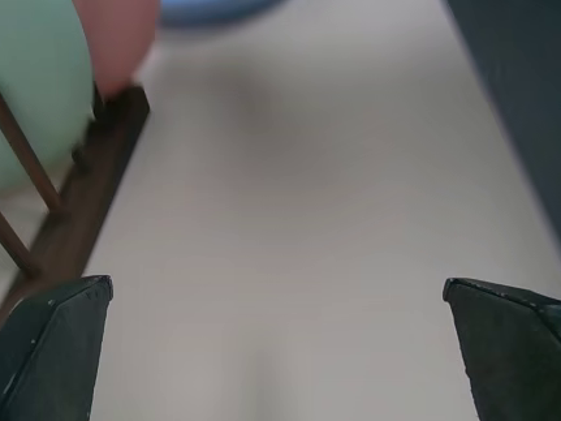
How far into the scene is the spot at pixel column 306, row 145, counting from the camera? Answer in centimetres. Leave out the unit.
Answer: 29.6
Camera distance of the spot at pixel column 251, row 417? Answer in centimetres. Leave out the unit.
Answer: 18.8
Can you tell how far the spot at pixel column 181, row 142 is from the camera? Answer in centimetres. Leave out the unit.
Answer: 30.9
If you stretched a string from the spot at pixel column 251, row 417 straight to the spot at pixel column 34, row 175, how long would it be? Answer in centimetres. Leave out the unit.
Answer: 14.4
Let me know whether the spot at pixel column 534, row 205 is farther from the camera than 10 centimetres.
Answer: Yes
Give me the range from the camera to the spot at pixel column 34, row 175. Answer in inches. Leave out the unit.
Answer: 8.9
